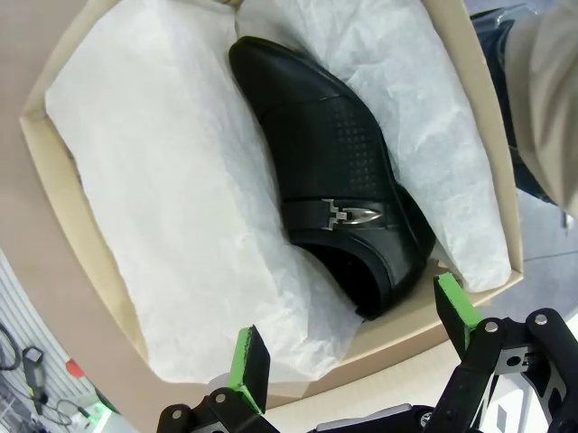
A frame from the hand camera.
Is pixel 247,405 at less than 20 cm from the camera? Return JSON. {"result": true}
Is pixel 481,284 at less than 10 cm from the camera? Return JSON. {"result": false}
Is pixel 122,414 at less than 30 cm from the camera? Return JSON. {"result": false}
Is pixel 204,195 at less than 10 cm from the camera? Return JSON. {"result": false}
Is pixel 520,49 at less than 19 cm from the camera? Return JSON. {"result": false}
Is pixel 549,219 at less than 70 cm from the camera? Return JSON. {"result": false}
